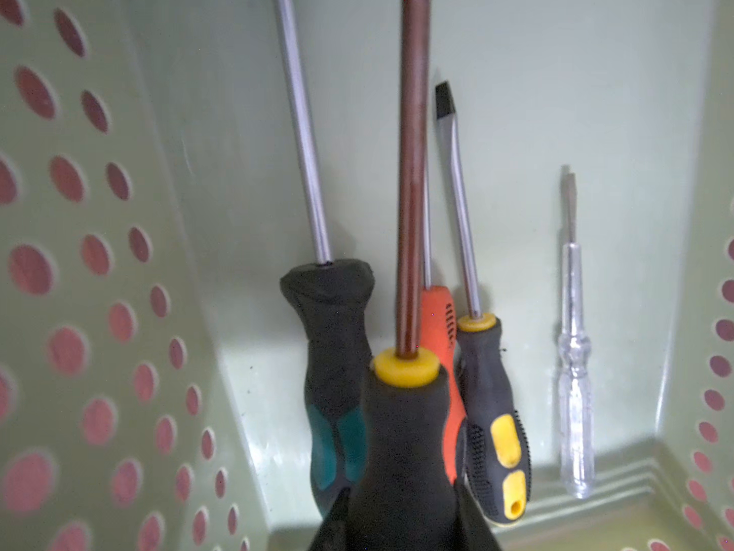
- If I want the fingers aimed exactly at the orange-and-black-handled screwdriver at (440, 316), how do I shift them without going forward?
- right by 0.012 metres; up by 0.027 metres
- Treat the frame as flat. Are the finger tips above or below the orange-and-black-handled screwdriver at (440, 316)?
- below
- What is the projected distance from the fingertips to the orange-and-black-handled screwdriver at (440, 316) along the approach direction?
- 0.045 metres
